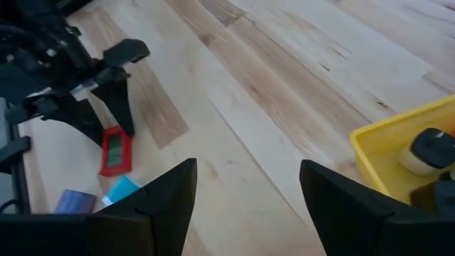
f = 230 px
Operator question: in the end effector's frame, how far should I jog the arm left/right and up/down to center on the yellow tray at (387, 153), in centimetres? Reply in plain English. To center the yellow tray at (387, 153) on the tool axis, the gripper moves 14.6 cm right and 4.6 cm down.
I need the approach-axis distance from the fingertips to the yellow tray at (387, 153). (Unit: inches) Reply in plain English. For the fingertips to be even with the yellow tray at (387, 153), the arm must advance 4.2 in.
